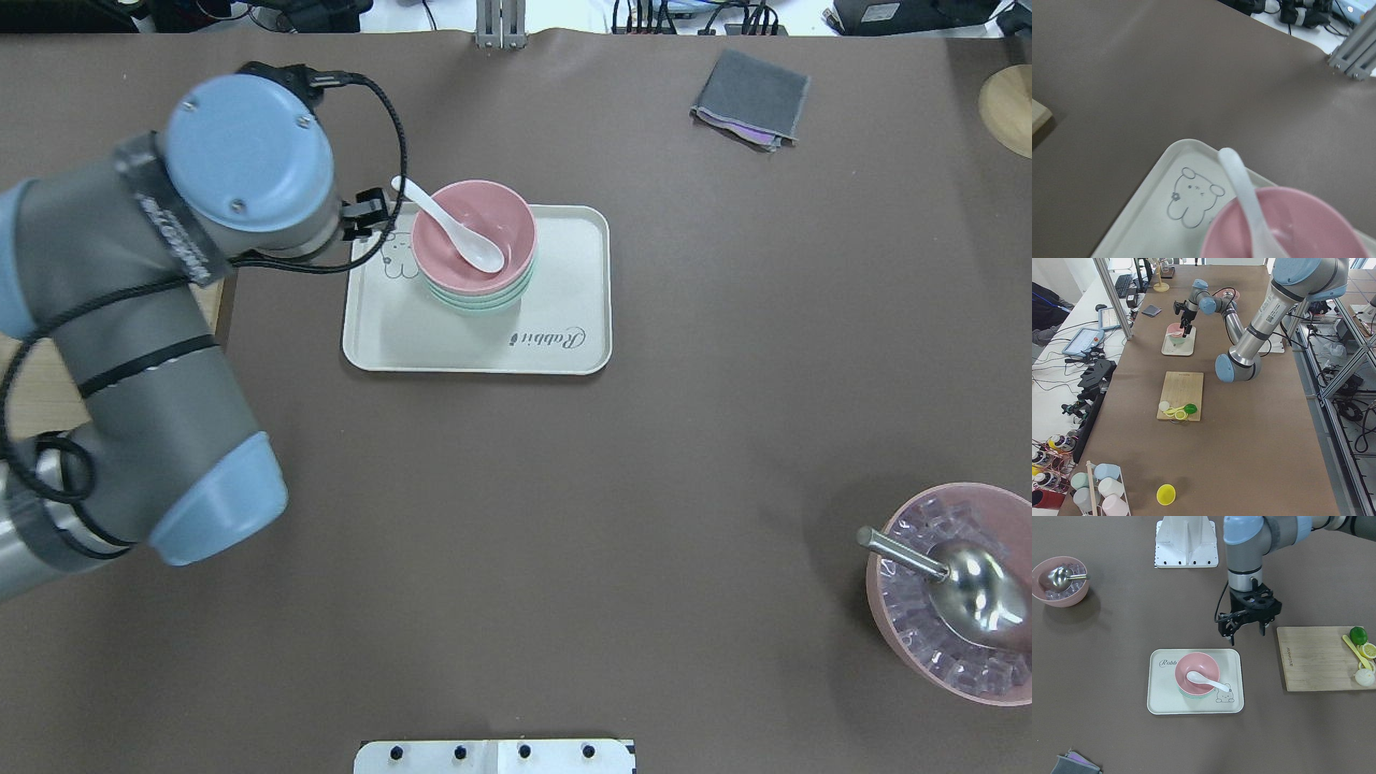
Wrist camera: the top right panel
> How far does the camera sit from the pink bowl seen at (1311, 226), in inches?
9.7 inches
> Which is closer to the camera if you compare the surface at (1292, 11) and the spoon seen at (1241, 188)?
the spoon seen at (1241, 188)
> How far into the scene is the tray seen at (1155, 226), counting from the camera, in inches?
10.9 inches
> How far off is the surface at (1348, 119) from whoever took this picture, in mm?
383 millimeters
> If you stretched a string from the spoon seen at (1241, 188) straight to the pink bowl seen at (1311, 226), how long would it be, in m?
0.080 meters
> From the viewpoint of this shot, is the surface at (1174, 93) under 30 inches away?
yes
